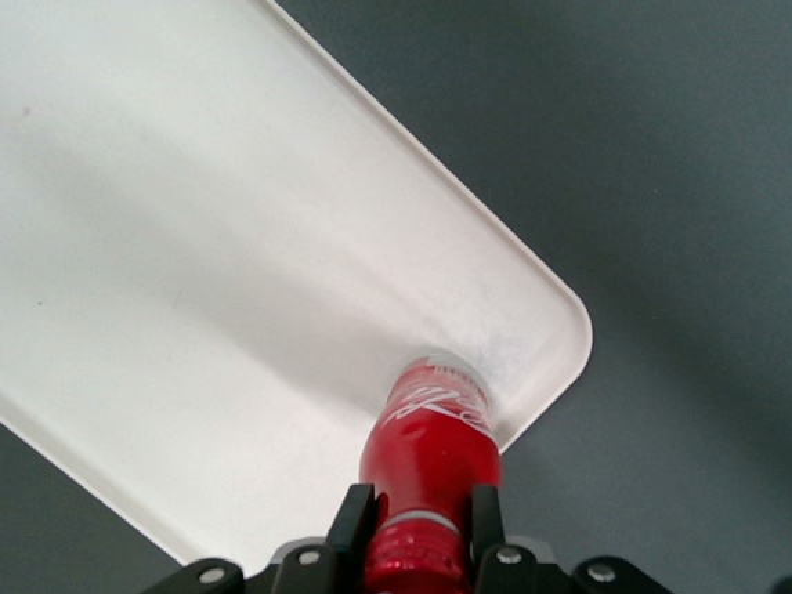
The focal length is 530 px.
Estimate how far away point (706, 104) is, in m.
0.285
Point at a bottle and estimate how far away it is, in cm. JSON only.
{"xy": [431, 448], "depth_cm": 15.6}
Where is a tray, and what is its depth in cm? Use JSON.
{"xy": [235, 247], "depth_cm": 28.6}
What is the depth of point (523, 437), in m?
0.311
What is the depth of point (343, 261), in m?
0.290
